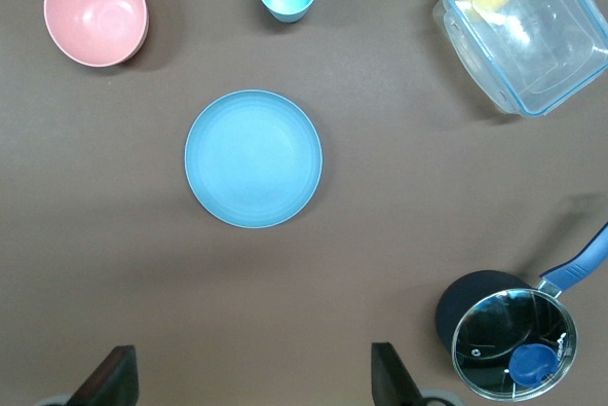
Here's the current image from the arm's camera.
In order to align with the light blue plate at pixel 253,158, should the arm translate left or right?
Left.
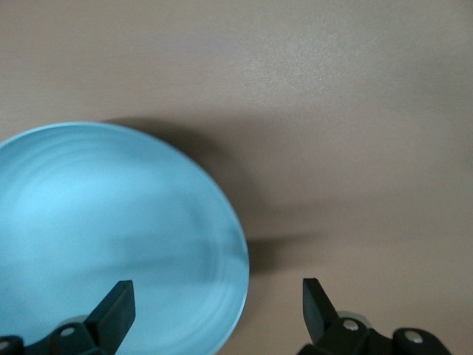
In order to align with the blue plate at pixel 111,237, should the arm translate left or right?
Left.
